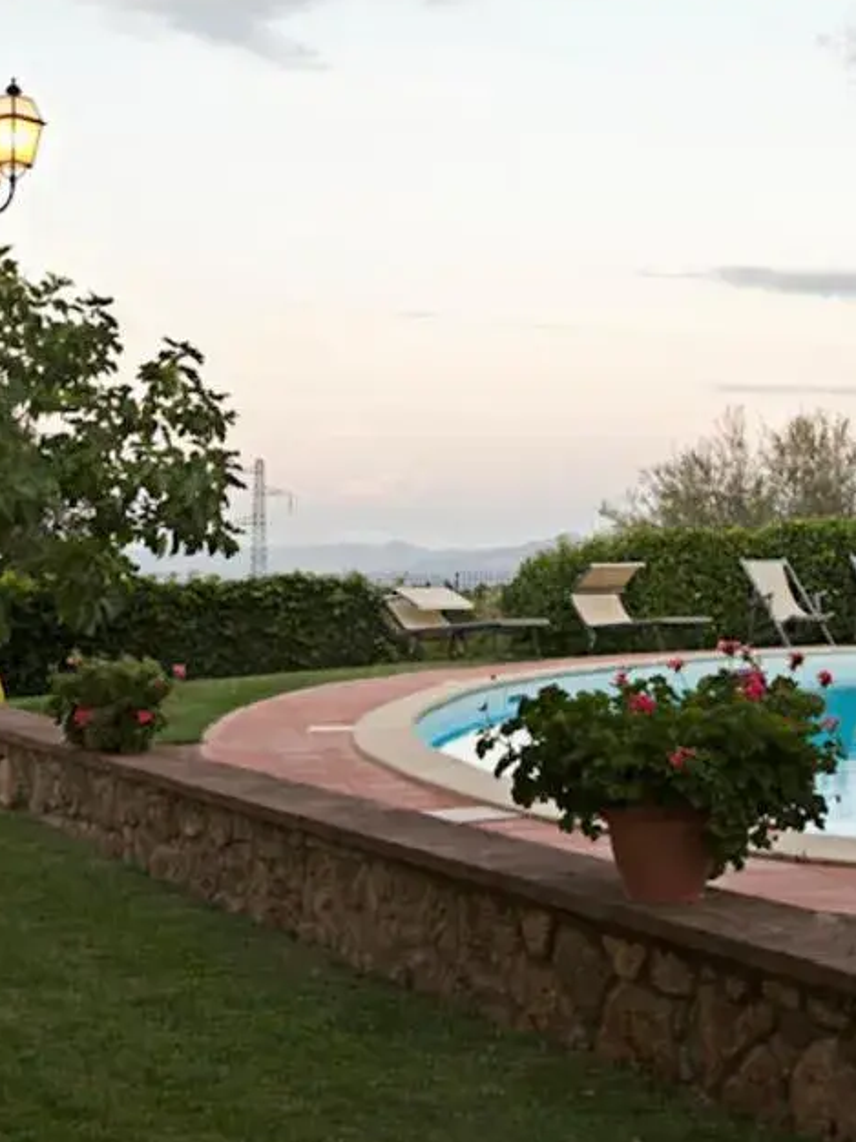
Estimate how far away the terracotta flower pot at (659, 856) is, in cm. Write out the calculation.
Edges: (611, 856), (711, 856)
Physical size ≈ 23.9 cm
Size in the image = 711 - 611 = 100 px
Focal length ≈ 1910 px
Depth = focal length · physical size / size in the image = 1910 · 23.9 / 100 = 456.5 cm
